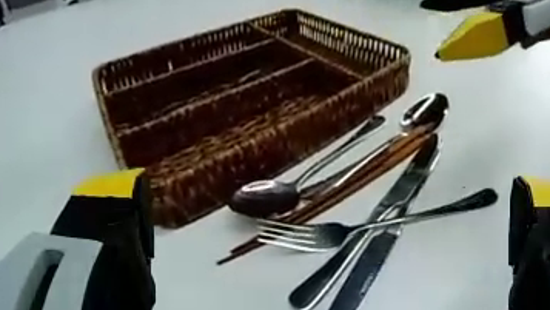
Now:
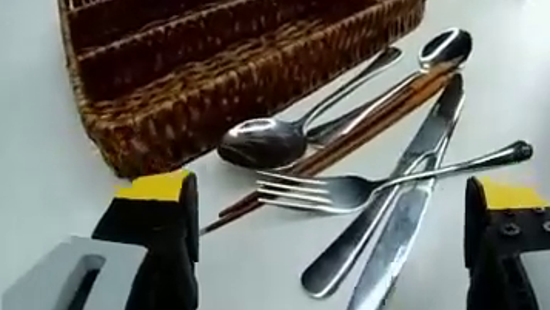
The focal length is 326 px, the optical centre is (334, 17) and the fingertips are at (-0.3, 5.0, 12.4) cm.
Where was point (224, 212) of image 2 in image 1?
[233, 249]
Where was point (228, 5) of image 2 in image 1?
[236, 89]
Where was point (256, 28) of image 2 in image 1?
[261, 106]
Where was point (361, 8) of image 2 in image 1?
[344, 86]
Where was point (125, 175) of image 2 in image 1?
[157, 221]
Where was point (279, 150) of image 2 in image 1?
[276, 204]
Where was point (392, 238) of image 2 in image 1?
[362, 270]
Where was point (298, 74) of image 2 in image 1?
[291, 146]
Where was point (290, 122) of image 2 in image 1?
[286, 183]
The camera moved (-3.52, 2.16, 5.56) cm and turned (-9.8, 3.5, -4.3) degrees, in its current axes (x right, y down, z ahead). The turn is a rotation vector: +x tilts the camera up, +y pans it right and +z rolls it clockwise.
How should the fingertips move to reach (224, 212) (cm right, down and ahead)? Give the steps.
In image 1: (233, 249)
Lens distortion: too large to triangulate
Depth by eye ≈ 14.7 cm
Right of the camera ≈ -6.0 cm
Down from the camera ≈ 10.6 cm
Offset = (right, down, depth) - fingertips = (-6.0, 10.6, 14.7) - (-0.3, 5.0, 12.4) = (-5.7, 5.6, 2.3) cm
Between the fingers? no
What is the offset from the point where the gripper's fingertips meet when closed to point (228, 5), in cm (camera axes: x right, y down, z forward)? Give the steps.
In image 1: (236, 89)
Lens distortion: too large to triangulate
Depth by eye ≈ 25.7 cm
Right of the camera ≈ -8.7 cm
Down from the camera ≈ -1.0 cm
Offset = (right, down, depth) - fingertips = (-8.7, -1.0, 25.7) - (-0.3, 5.0, 12.4) = (-8.4, -6.0, 13.3) cm
Between the fingers? no
